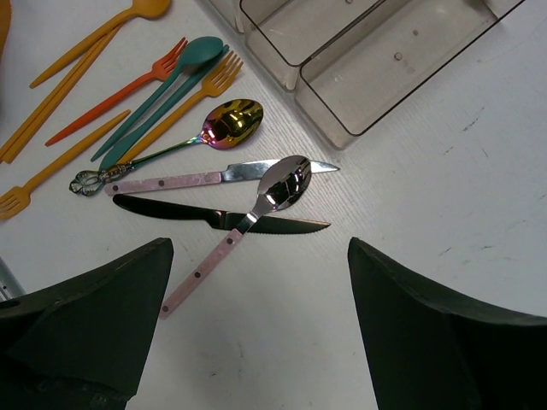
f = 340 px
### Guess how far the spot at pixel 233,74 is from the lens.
33.9 cm.

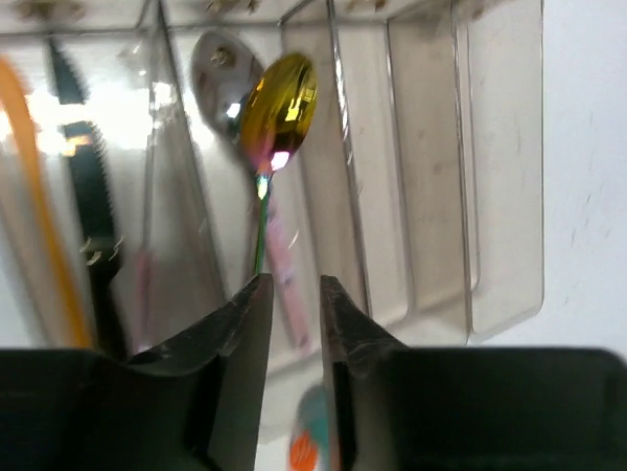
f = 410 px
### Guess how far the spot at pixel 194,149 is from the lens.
23.6 cm.

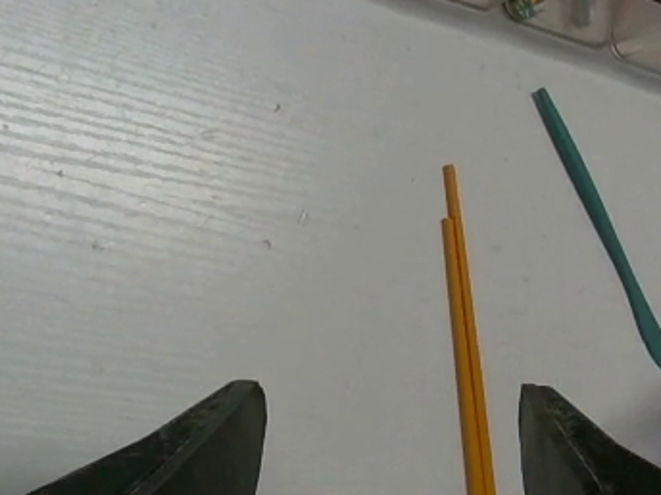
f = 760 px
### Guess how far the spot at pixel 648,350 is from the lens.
41.0 cm.

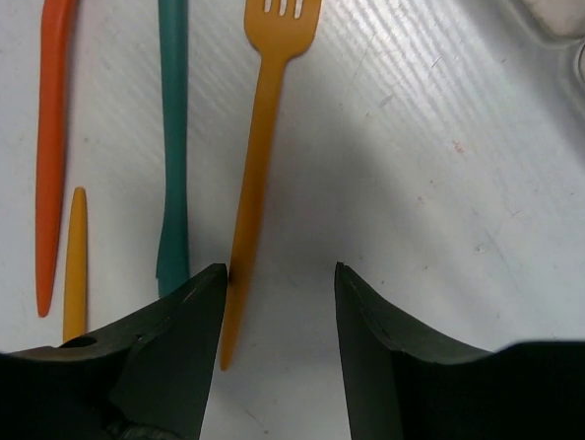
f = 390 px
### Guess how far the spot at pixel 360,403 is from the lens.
8.9 cm.

